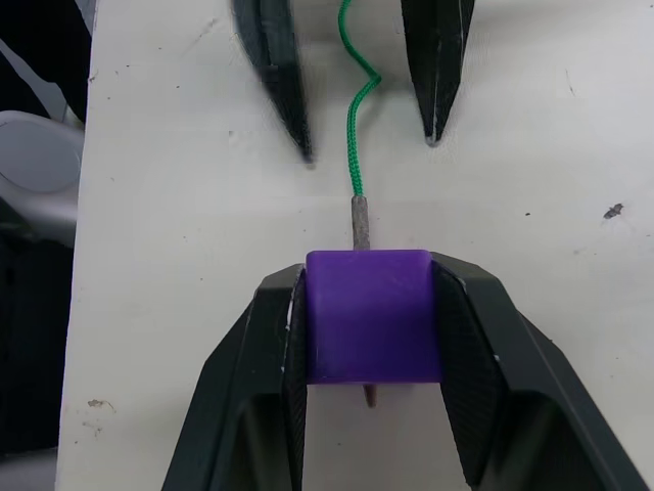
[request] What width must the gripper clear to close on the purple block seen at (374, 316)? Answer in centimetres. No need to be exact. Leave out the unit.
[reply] 3
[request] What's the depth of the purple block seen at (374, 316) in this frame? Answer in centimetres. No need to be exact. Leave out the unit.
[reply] 8
